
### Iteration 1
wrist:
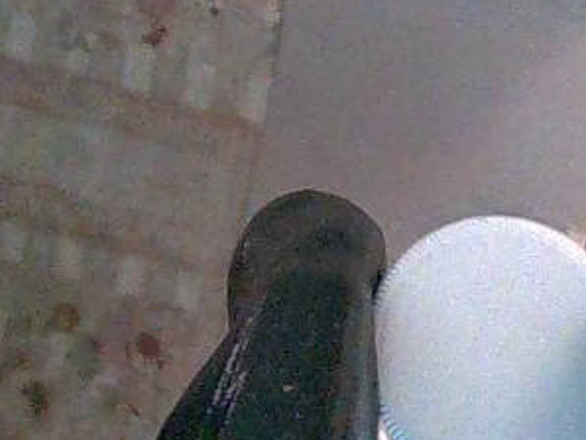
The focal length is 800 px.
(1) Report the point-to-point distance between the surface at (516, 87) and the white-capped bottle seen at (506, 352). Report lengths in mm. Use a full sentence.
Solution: Going straight from the surface at (516, 87) to the white-capped bottle seen at (506, 352) covers 561 millimeters.

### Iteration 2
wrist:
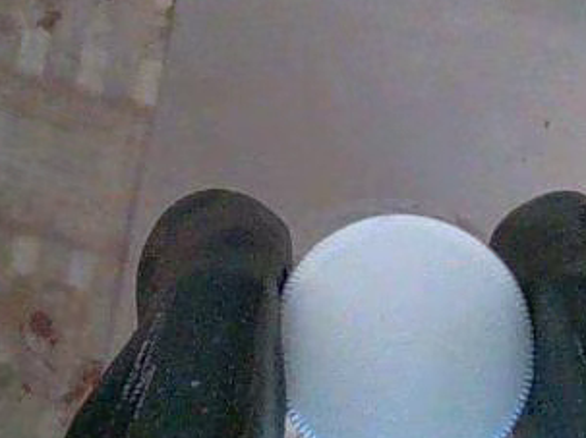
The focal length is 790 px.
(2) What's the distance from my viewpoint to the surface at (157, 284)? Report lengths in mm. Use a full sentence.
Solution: Seen from the camera, the surface at (157, 284) lies at a depth of 80 millimeters.
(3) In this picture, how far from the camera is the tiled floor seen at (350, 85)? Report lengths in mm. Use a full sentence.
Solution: From where the picture was taken, the tiled floor seen at (350, 85) is about 635 millimeters away.

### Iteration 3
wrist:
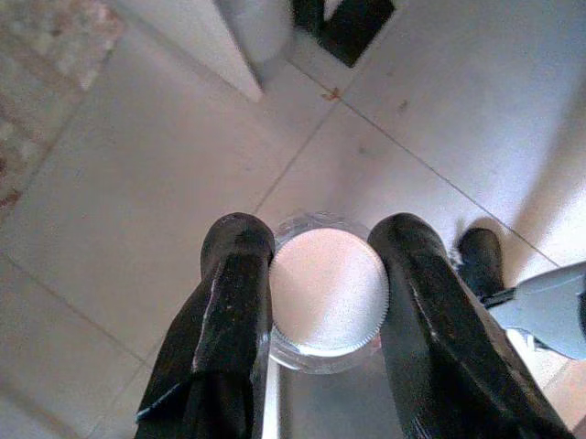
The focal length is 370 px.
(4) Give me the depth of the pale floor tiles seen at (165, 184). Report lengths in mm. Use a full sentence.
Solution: The picture puts the pale floor tiles seen at (165, 184) at a depth of 670 millimeters.
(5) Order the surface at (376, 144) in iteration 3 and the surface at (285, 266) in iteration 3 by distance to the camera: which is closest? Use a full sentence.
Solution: Between the surface at (376, 144) in iteration 3 and the surface at (285, 266) in iteration 3, the lens is nearest to the surface at (285, 266) in iteration 3.
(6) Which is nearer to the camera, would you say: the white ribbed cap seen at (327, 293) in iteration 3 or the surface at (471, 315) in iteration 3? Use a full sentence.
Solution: Of the white ribbed cap seen at (327, 293) in iteration 3 and the surface at (471, 315) in iteration 3, the one in front from the camera's view is the surface at (471, 315) in iteration 3.
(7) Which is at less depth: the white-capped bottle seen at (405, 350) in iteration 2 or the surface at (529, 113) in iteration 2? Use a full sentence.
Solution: Depth-wise, of the white-capped bottle seen at (405, 350) in iteration 2 and the surface at (529, 113) in iteration 2, the nearer is the white-capped bottle seen at (405, 350) in iteration 2.
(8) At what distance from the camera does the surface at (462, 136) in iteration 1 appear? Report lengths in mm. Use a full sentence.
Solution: From the look of it, the surface at (462, 136) in iteration 1 is 627 millimeters from the camera.
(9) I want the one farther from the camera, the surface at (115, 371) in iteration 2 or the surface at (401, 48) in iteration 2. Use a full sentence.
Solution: From the camera's viewpoint, the farther of the surface at (115, 371) in iteration 2 and the surface at (401, 48) in iteration 2 is the surface at (401, 48) in iteration 2.
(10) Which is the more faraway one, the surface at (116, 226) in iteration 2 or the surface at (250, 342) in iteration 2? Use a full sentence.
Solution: Comparing the surface at (250, 342) in iteration 2 and the surface at (116, 226) in iteration 2, the more distant object is the surface at (116, 226) in iteration 2.
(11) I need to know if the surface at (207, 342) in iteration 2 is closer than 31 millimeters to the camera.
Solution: No.
